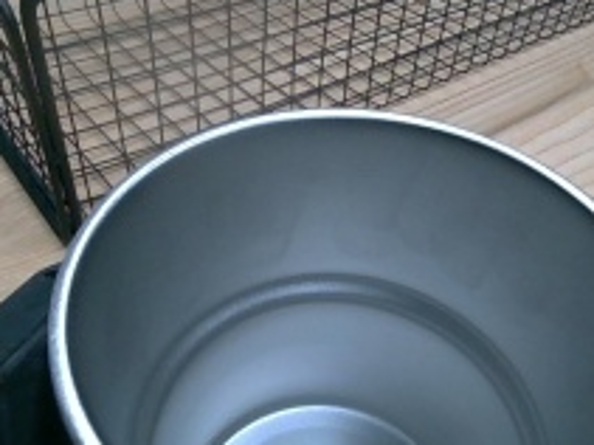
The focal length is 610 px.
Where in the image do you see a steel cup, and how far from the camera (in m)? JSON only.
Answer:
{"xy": [367, 364], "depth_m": 0.131}

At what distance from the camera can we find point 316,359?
131 millimetres

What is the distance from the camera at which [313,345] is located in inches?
5.03

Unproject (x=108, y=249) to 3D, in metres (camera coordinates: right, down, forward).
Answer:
(-0.023, 0.003, 0.075)

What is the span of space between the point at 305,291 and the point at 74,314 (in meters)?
0.057

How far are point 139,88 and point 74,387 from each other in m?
0.227

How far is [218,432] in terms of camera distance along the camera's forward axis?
0.413 ft

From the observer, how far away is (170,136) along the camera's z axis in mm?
241

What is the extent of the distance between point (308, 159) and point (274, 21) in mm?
242

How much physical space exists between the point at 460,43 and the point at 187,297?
0.854 feet

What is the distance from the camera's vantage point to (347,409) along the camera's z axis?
5.64 inches

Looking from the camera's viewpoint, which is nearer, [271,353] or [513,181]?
[513,181]

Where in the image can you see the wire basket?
(297, 40)

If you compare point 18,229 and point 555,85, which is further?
point 555,85

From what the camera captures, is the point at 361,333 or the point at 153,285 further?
the point at 361,333

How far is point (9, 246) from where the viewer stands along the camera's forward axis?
194 mm

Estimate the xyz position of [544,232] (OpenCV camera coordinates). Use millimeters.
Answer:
(36, 1, 88)

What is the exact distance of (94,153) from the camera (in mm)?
230

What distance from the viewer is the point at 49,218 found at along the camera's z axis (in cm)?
20.0
